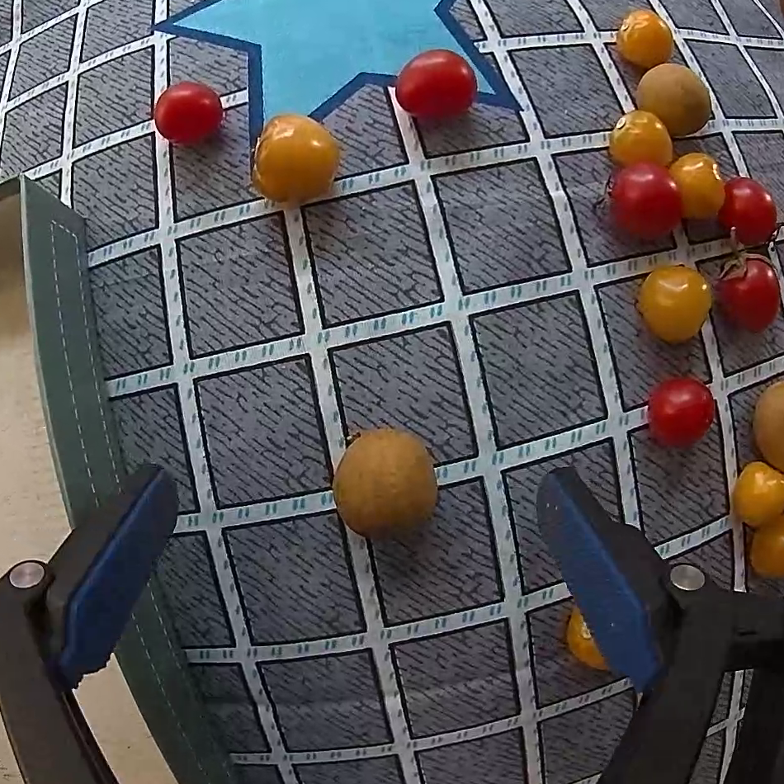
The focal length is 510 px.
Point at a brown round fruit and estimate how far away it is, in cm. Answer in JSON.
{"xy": [383, 484], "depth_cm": 11.3}
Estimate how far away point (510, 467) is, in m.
0.130
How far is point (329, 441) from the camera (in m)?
0.135
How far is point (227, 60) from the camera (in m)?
0.157
